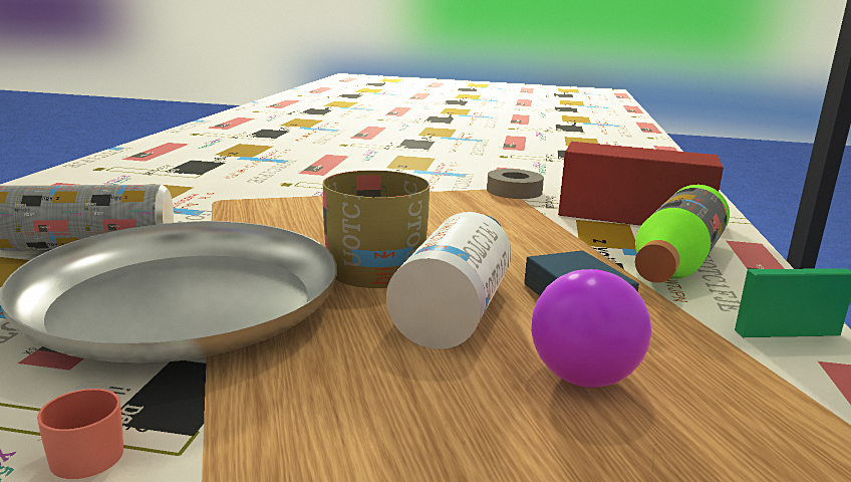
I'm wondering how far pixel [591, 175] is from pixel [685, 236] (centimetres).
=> 17.9
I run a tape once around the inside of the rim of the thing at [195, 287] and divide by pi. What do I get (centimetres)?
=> 20.7
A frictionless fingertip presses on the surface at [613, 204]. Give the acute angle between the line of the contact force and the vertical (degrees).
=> 90
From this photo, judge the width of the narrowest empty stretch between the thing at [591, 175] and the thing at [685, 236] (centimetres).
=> 2.5
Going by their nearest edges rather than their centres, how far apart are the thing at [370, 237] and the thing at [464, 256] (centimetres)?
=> 0.9
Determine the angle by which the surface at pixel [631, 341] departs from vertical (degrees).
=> 13
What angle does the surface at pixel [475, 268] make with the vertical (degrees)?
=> 44
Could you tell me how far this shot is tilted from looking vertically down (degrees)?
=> 70
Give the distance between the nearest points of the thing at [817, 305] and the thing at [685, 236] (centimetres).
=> 5.3
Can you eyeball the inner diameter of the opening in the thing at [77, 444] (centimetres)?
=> 3.1
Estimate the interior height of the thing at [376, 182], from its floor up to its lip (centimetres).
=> 7.0
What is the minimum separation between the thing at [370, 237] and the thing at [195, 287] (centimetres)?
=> 0.5
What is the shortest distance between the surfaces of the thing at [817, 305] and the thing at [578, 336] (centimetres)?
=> 10.2
